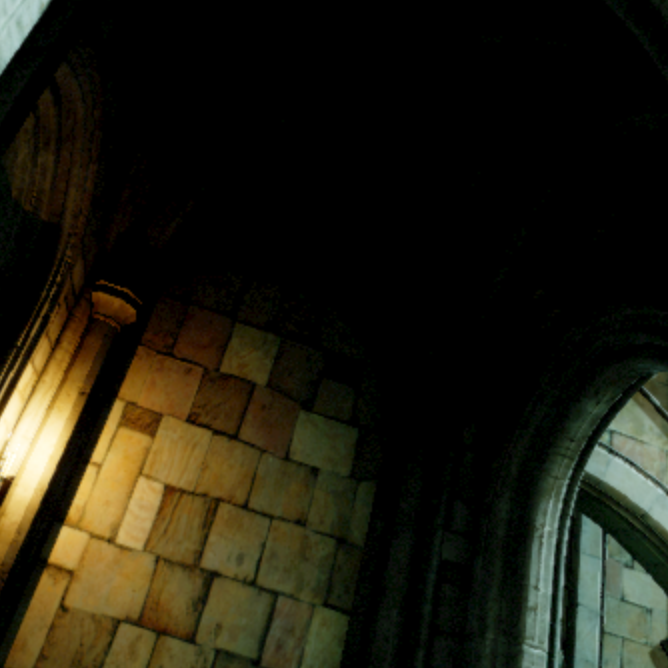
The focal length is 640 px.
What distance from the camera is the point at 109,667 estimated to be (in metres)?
5.91

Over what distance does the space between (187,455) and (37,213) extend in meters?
3.05

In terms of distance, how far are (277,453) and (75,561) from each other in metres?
2.49

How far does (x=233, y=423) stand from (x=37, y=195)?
3293 millimetres

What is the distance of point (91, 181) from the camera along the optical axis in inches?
234

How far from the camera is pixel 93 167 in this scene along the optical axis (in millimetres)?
5878

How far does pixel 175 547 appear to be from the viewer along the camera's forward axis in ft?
21.6

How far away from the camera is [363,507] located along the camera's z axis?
24.4 feet

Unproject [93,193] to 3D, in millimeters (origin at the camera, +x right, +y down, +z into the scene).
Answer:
(-2369, -1341, 6029)

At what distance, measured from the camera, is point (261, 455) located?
734 cm

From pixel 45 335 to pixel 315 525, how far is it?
3589 millimetres

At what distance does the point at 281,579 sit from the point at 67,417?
286 cm

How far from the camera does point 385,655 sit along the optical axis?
6.18 m

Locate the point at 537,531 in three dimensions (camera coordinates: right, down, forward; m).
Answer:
(1.98, 2.01, 6.60)

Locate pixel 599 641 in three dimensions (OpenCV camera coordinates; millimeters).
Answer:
(4429, 5307, 11276)

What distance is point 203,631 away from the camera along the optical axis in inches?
249

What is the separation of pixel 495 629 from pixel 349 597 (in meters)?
1.56

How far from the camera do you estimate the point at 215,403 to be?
746cm
